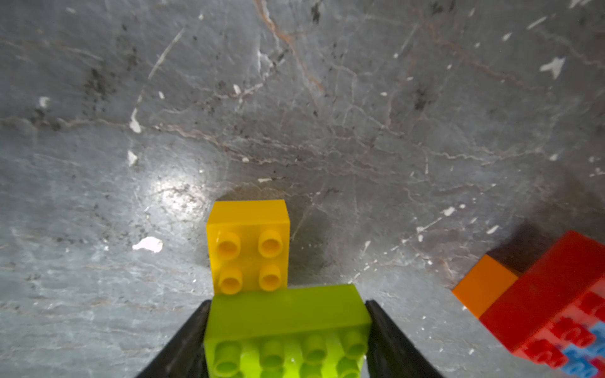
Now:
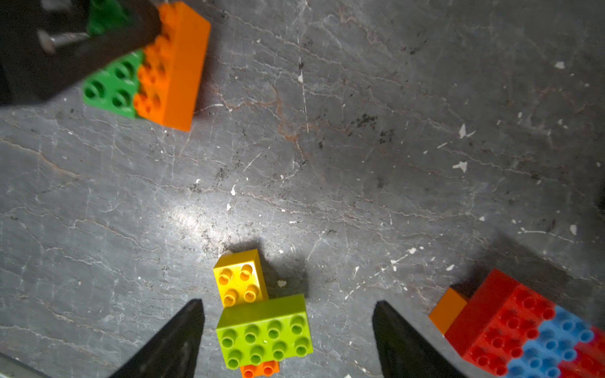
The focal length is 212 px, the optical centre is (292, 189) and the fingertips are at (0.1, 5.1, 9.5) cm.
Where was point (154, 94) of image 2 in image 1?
out of view
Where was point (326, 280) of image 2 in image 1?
[321, 264]
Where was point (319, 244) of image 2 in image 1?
[311, 214]
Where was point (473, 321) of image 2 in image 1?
[532, 304]
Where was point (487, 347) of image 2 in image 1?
[557, 342]
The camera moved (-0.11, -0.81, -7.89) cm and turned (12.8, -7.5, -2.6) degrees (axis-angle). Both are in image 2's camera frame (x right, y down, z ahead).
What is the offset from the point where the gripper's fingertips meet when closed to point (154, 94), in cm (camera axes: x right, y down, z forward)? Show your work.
Match in image 1: out of view, so can't triangulate
Estimated depth: about 12.3 cm
Right of the camera: about -8.0 cm
Down from the camera: about -5.1 cm
Offset = (right, down, depth) - fingertips = (-8.0, -5.1, 12.3) - (0.1, 5.1, 9.5) = (-8.1, -10.2, 2.8) cm
Would the fingertips close on that exact spot? no
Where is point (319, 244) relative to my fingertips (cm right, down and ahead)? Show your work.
Match in image 1: (311, 214)
Lens distortion: small, but non-square pixels can throw off triangulation
Estimated depth: about 17.6 cm
Right of the camera: about 2.3 cm
Down from the camera: about 4.3 cm
Offset = (right, down, depth) - fingertips = (2.3, 4.3, 17.6) - (0.1, 5.1, 9.5) = (2.2, -0.8, 8.1) cm
Would the fingertips close on that exact spot? no
